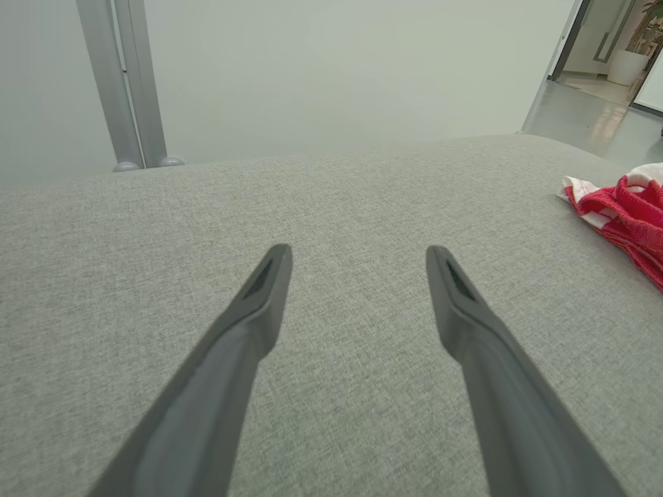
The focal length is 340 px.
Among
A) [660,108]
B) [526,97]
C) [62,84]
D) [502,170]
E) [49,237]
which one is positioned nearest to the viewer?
[49,237]

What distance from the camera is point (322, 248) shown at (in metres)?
0.206

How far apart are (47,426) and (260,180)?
20.5 cm

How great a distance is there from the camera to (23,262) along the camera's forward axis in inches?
6.81

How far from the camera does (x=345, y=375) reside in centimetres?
14.2

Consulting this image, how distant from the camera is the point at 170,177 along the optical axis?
0.901 feet

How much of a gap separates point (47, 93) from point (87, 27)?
0.102 metres

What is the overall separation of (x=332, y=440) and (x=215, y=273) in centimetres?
10.1

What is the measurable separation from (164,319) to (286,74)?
53.1cm

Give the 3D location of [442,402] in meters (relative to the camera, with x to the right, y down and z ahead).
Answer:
(0.045, 0.063, 0.138)

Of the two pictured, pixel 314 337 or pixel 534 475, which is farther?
pixel 314 337

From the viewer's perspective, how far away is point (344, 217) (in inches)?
9.34

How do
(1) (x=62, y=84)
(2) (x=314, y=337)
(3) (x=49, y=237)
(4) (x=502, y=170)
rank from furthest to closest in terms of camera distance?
(1) (x=62, y=84), (4) (x=502, y=170), (3) (x=49, y=237), (2) (x=314, y=337)

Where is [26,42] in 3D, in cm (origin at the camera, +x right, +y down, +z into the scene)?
(-37.6, -25.4, 40.4)

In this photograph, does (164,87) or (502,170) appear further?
(164,87)

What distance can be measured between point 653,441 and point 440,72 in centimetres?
75.5

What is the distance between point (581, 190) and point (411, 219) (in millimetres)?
174

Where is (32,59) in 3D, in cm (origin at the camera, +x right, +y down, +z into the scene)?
(-37.8, -23.8, 41.6)

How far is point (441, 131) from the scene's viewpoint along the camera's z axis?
82.1 cm

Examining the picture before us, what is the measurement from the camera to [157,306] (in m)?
0.159

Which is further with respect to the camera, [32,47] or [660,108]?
[660,108]

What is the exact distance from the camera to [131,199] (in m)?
0.233

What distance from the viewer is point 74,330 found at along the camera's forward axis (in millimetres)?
145
